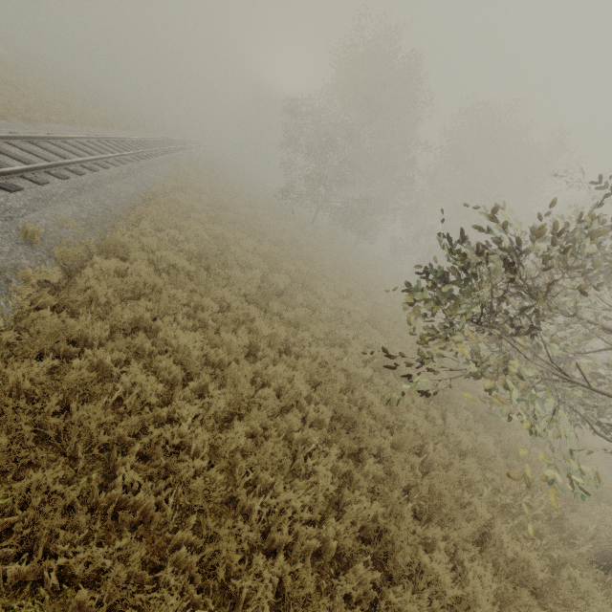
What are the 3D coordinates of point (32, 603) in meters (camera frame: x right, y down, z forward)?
(-2.35, 2.55, 2.62)

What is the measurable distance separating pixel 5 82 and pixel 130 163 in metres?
10.7

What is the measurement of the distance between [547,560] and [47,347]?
29.2 feet

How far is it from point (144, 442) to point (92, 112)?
29654 millimetres

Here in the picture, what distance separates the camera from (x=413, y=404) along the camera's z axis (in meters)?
9.40

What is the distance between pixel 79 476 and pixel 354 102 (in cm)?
3174

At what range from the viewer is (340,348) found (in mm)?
9773

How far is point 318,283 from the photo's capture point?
1462 cm

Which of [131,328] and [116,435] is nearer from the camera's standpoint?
[116,435]

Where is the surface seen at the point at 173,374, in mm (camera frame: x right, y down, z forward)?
(-2311, 1193, 5340)

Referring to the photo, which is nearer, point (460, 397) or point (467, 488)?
point (467, 488)

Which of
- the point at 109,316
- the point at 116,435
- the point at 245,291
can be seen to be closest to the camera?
the point at 116,435

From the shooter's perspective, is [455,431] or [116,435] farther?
[455,431]

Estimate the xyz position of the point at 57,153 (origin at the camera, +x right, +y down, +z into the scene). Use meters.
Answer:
(-8.69, -5.34, 10.71)

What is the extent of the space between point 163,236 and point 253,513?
922 cm

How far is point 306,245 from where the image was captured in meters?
21.1

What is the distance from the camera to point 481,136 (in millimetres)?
30750

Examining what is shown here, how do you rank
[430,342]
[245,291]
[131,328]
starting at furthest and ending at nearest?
[430,342], [245,291], [131,328]

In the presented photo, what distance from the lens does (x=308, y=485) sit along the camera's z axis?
4.59 metres

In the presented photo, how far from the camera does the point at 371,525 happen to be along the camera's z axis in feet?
15.0

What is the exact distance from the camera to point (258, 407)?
5.51m

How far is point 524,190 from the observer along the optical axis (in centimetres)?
3041

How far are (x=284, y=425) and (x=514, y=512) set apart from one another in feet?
16.8
